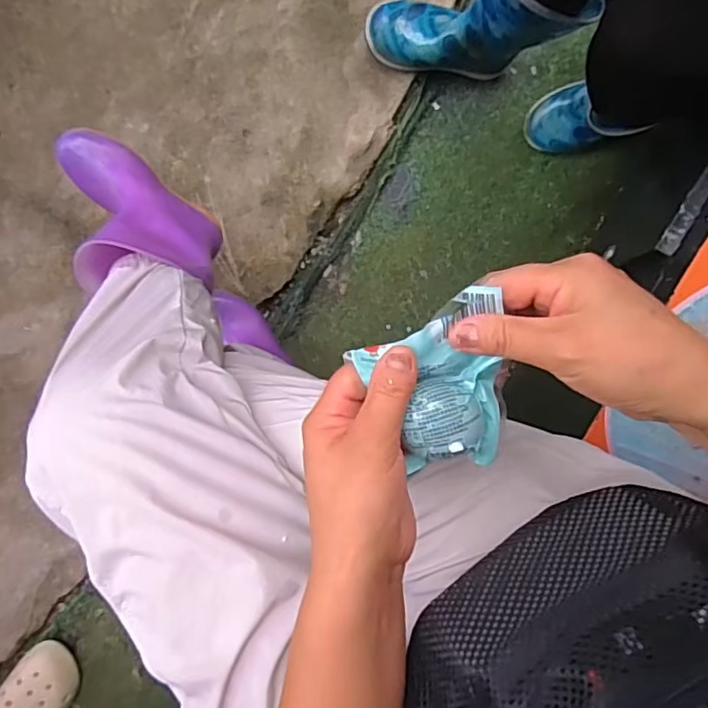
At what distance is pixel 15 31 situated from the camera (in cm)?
100.2

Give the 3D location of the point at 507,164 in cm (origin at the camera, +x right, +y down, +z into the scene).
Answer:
(25.5, -31.5, 96.2)

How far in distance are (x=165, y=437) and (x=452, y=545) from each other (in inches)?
8.11

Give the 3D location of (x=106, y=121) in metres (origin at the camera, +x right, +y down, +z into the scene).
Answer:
(-0.418, -0.393, 0.974)

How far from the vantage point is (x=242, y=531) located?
38.1cm

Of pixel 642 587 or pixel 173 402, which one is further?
pixel 173 402

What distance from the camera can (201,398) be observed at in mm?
422

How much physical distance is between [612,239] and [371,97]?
463 millimetres

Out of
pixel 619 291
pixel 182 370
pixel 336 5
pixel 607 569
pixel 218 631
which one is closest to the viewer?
pixel 619 291

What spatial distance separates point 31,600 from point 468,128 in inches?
44.05

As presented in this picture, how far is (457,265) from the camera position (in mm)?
971

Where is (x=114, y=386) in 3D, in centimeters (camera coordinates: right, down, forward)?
(-16.4, 2.2, 39.4)

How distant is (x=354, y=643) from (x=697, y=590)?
0.160m

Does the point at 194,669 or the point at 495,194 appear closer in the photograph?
the point at 194,669

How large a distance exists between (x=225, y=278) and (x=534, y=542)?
2.450 ft

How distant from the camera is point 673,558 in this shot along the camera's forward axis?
0.279m

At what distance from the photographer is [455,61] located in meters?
0.869

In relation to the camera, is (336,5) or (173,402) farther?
(336,5)

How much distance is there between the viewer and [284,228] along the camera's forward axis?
949mm

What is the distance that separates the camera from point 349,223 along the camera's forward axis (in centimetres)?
97.1

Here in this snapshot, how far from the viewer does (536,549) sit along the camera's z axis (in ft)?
1.035

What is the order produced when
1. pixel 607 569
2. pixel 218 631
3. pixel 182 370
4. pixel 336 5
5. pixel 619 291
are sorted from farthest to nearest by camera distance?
pixel 336 5
pixel 182 370
pixel 218 631
pixel 607 569
pixel 619 291

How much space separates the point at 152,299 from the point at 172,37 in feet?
2.212
